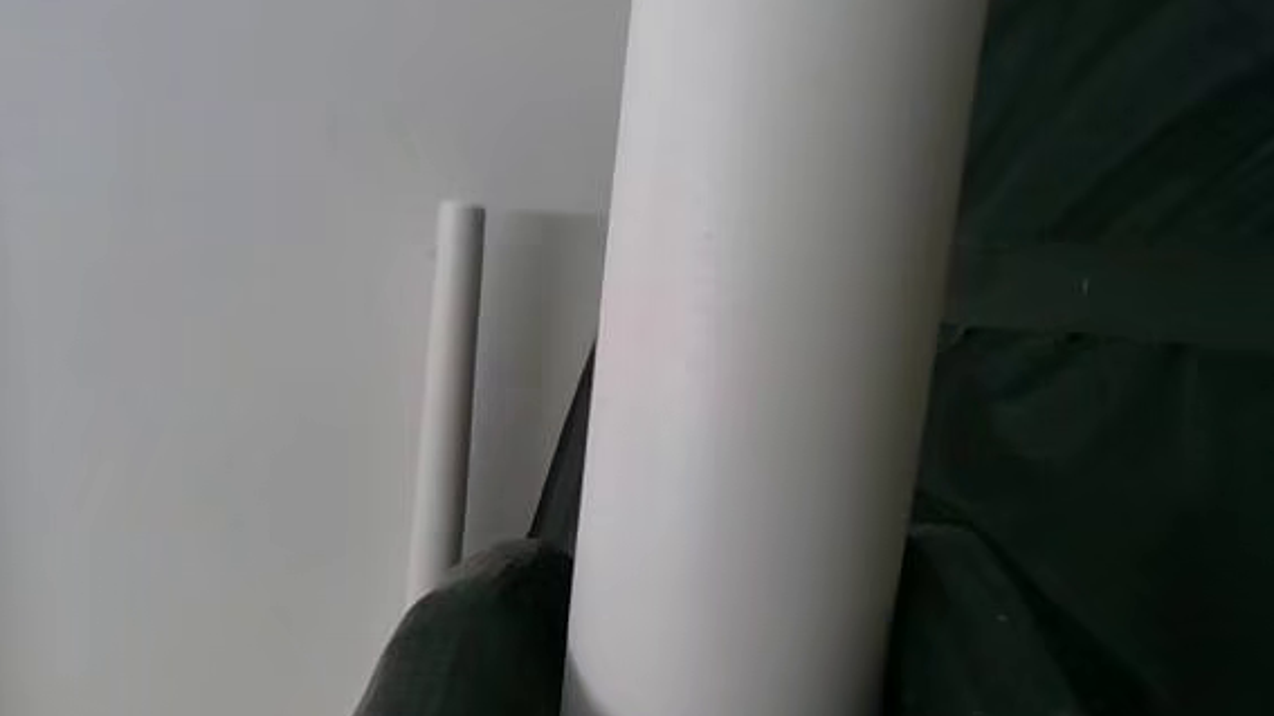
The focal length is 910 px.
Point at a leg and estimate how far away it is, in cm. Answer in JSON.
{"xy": [771, 405], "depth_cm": 6.8}
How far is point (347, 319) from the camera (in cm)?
54.5
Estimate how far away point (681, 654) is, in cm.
7.0
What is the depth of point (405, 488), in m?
0.582
